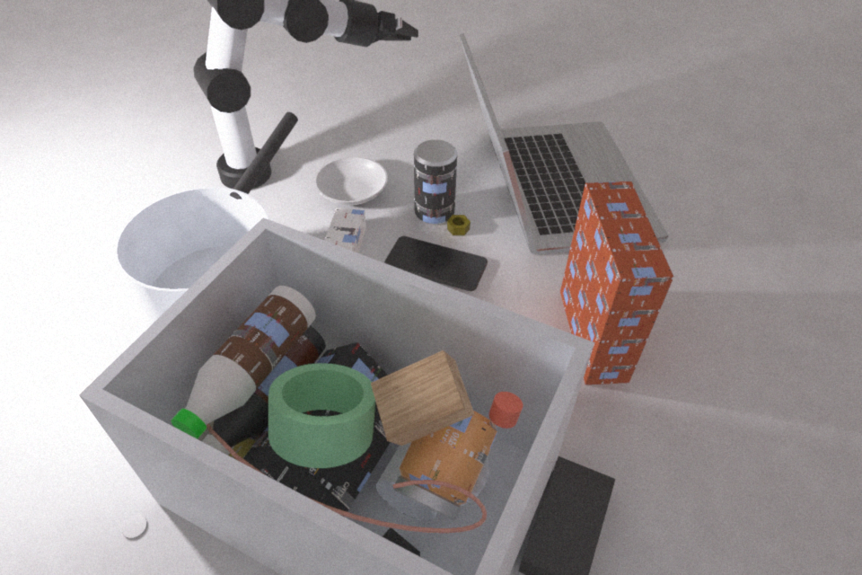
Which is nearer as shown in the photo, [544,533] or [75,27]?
[544,533]

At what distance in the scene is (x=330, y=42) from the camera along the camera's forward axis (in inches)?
56.49

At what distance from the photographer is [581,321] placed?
82.4cm

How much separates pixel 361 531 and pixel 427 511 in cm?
23.5

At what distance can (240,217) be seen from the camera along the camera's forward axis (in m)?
0.935

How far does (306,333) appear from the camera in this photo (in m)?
0.714

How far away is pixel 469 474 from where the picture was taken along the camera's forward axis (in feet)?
1.957

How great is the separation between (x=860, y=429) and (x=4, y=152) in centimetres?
141.4

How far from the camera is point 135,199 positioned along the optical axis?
1.061 meters

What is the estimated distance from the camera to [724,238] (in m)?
1.008

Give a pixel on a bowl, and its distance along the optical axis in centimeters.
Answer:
[351, 180], 109.5 centimeters

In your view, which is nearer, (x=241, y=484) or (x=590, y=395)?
(x=241, y=484)

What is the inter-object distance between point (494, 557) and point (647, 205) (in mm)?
740

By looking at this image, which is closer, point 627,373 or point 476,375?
point 476,375

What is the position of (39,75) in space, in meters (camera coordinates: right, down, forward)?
(-0.820, -0.445, 1.331)

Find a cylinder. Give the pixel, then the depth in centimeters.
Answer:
(505, 410), 60.8 centimeters

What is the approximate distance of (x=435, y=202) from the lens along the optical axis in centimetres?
98.7

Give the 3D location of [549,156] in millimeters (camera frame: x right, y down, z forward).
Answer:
(212, -232, 1129)

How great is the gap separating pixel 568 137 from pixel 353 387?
73.8 centimetres
